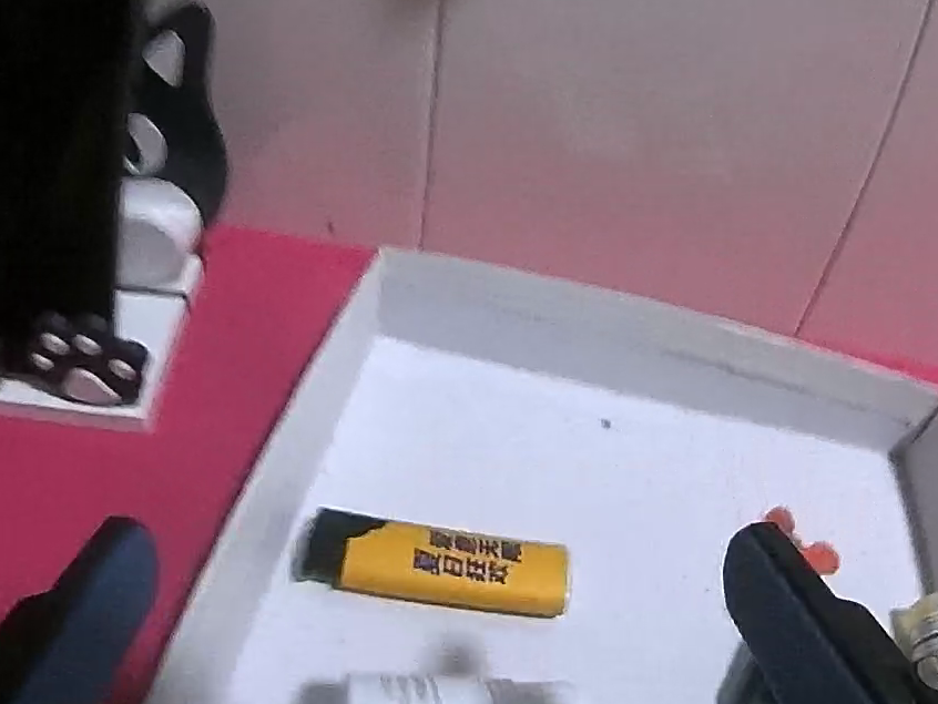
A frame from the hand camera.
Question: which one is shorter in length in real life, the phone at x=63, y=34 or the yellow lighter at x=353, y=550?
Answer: yellow lighter

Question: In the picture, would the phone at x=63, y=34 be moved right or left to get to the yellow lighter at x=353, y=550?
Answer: right

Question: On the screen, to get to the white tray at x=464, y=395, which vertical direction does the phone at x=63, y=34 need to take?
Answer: down

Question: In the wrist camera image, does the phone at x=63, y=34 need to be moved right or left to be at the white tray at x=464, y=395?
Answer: right

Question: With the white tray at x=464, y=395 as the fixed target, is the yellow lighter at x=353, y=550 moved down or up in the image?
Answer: up

